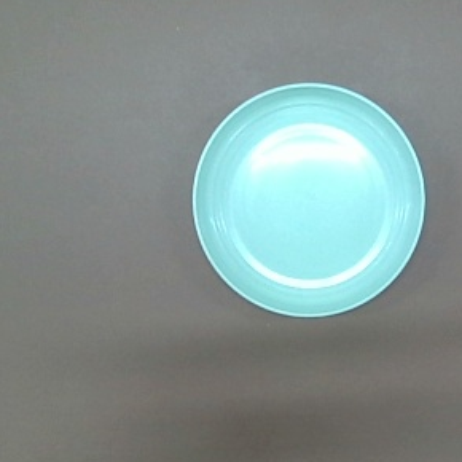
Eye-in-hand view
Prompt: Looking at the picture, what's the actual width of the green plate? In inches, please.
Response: 7.9 inches.

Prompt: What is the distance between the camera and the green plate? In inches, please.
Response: 21.5 inches.

